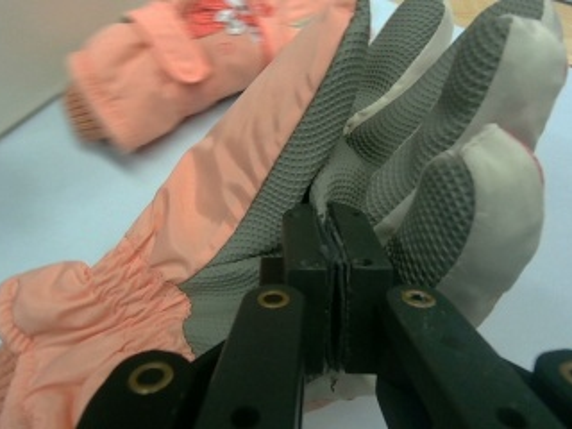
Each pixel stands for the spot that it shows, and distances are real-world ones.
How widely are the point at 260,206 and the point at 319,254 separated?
0.049 m

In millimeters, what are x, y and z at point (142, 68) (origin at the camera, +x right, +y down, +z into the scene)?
(-81, -82, 218)

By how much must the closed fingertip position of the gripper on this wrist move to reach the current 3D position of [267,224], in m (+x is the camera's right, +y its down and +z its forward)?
(-0.015, -0.003, 0.017)

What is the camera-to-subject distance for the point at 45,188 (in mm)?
233

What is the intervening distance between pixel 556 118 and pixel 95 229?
0.911 feet

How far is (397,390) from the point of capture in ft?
0.230

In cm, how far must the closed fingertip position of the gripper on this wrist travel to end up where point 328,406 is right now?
9.0

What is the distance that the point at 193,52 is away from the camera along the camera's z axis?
0.221 meters

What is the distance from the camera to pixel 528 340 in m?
0.170

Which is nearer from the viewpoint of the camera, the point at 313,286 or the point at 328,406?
the point at 313,286

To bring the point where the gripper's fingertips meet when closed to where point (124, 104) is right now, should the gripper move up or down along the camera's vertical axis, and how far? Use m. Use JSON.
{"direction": "up", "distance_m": 0.068}

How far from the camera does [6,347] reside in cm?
15.6

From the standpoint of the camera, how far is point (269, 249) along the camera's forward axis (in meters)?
0.135

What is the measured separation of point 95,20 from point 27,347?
0.224m

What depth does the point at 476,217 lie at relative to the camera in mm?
71

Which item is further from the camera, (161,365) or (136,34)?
(136,34)

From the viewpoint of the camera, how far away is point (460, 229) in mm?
74

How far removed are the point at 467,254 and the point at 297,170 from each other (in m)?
0.059

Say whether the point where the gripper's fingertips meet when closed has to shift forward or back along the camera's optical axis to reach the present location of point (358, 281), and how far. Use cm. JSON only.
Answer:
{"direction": "back", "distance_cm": 3.5}

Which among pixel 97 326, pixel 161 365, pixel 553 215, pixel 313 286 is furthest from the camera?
pixel 553 215

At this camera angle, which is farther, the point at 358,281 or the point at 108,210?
the point at 108,210

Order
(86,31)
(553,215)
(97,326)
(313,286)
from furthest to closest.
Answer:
(86,31)
(553,215)
(97,326)
(313,286)

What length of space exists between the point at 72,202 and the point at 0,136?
0.278ft

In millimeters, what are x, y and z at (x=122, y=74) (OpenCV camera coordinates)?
(-91, -78, 216)

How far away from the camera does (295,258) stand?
0.271ft

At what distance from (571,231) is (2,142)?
34.2 centimetres

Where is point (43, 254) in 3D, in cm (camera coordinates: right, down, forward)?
(-13.2, 2.2, 21.1)
